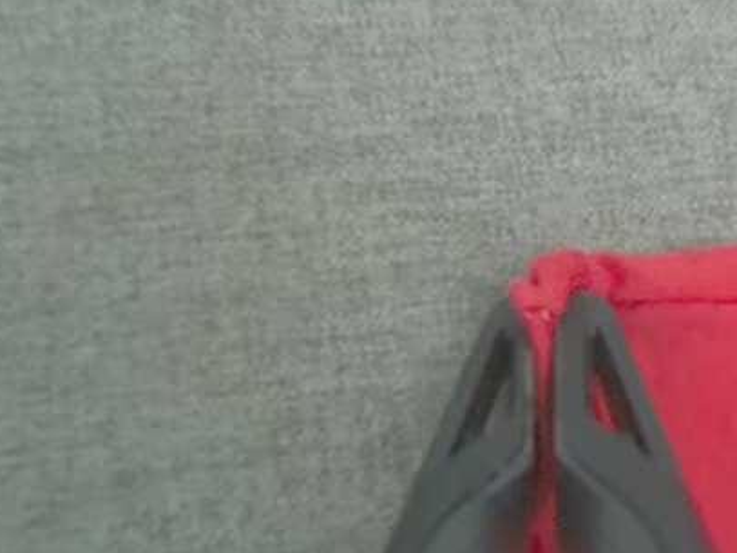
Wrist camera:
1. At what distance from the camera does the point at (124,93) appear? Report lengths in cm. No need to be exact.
roughly 10 cm
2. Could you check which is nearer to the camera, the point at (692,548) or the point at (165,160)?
the point at (692,548)
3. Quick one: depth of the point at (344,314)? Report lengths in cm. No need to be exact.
roughly 10 cm
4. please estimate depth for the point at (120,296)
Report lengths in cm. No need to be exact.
roughly 10 cm
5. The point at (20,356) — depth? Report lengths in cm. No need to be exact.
roughly 10 cm
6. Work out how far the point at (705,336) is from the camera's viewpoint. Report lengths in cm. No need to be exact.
roughly 10 cm
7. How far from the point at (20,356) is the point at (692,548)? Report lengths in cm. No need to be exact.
roughly 7 cm
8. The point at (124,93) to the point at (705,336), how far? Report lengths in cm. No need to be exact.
roughly 7 cm
